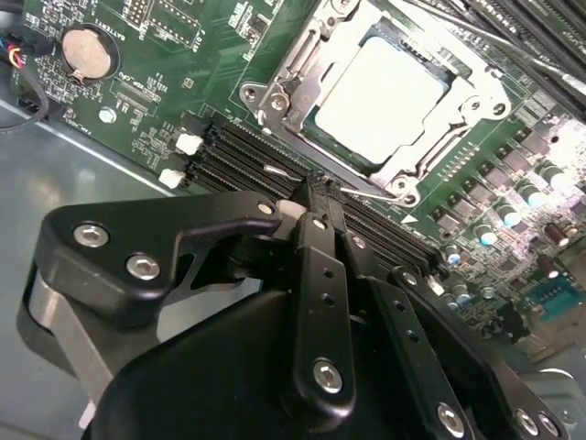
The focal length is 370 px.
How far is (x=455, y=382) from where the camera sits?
0.308 feet

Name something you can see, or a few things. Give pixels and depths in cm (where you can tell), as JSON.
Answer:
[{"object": "cover", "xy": [303, 55], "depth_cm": 14.5}, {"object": "thin wire lever", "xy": [353, 191]}, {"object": "cpu", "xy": [379, 95], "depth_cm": 14.9}]

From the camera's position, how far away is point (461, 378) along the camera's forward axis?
0.093 metres

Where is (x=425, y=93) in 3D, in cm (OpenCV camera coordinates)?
(5.5, -5.1, 14.9)

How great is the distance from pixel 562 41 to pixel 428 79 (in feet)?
0.171

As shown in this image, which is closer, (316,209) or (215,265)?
(215,265)

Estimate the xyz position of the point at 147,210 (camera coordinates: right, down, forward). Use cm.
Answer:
(-3.3, -0.2, 8.4)

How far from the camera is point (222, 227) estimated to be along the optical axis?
94 millimetres

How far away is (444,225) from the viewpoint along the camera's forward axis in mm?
184

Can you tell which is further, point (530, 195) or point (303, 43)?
point (530, 195)

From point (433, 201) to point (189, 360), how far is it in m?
0.156

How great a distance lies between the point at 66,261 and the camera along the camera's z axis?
0.064 metres

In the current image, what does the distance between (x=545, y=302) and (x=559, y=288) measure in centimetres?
1.2

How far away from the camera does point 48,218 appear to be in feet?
0.225

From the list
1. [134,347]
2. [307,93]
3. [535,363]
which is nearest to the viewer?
[134,347]

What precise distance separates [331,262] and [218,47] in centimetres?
10.7

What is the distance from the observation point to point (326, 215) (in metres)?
0.131

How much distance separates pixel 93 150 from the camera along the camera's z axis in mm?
175
